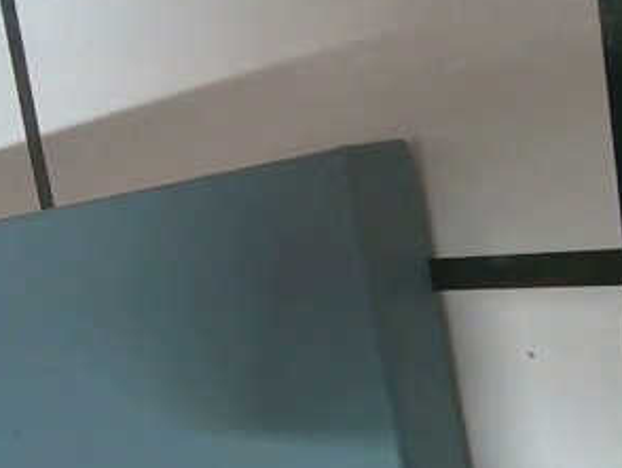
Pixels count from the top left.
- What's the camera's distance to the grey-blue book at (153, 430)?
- 4.6 inches
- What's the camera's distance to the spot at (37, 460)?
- 5.3 inches
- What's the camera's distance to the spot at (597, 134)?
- 3.4 inches
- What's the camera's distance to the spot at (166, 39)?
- 4.8 inches
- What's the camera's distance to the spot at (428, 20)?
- 3.8 inches
